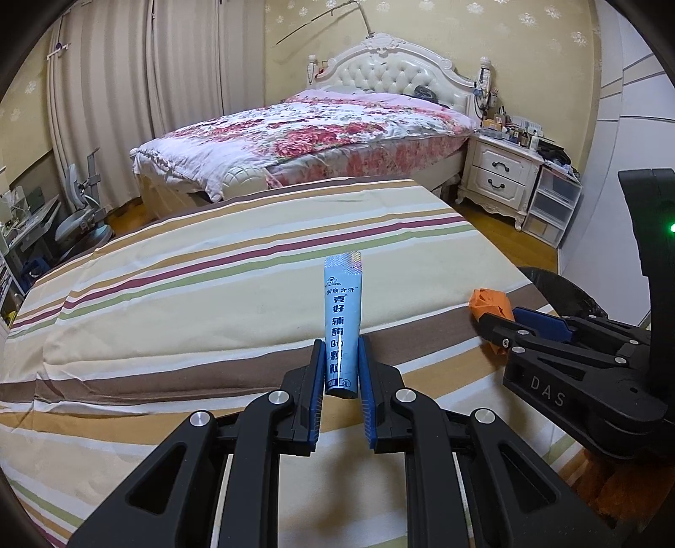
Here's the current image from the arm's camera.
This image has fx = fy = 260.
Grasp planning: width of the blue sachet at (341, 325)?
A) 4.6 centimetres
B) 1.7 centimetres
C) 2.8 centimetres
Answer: B
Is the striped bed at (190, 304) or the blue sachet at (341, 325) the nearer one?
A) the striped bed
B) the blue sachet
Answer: B
